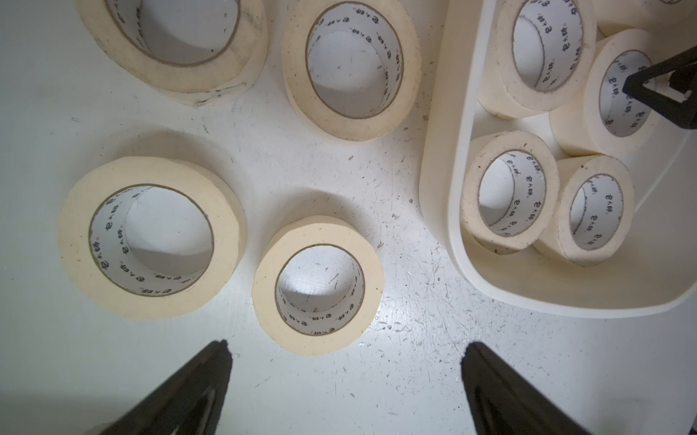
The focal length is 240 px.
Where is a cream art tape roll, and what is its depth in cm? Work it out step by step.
Pixel: (141, 292)
Endpoints: (152, 157), (152, 318)
Span in the image = 318 - 157 = 161 px
True span ≈ 11.3 cm
Depth = focal length * true span / span in the image = 240 * 11.3 / 161 = 16.8 cm
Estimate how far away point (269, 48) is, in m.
0.21
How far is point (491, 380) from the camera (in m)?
0.08
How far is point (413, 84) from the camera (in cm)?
20.4
